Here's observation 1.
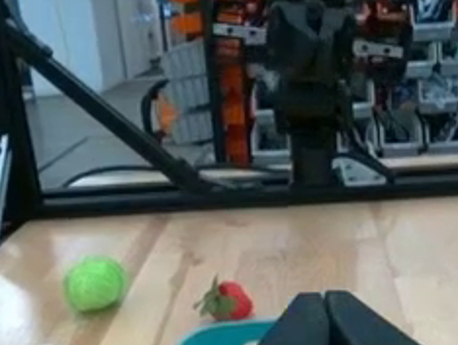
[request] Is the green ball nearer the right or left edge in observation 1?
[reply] left
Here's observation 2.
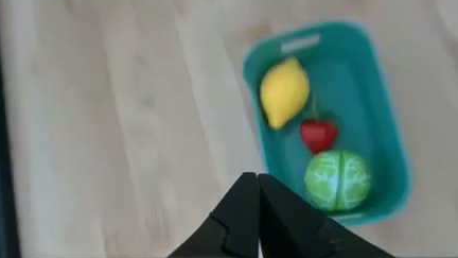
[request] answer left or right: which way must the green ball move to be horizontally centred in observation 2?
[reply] left
